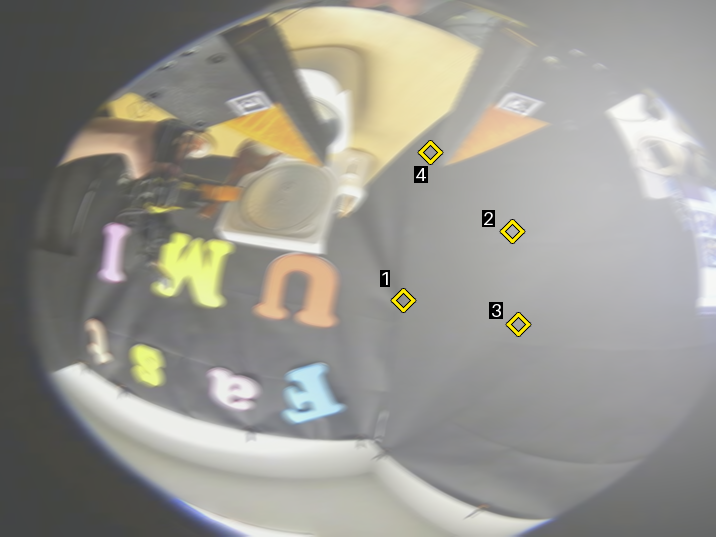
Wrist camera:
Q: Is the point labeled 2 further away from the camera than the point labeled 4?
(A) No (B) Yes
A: (A)
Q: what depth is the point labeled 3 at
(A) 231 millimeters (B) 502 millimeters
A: (B)
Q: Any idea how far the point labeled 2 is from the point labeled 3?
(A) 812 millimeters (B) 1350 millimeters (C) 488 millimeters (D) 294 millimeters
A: (D)
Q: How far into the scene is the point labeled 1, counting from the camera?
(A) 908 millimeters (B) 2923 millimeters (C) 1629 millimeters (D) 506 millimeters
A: (A)
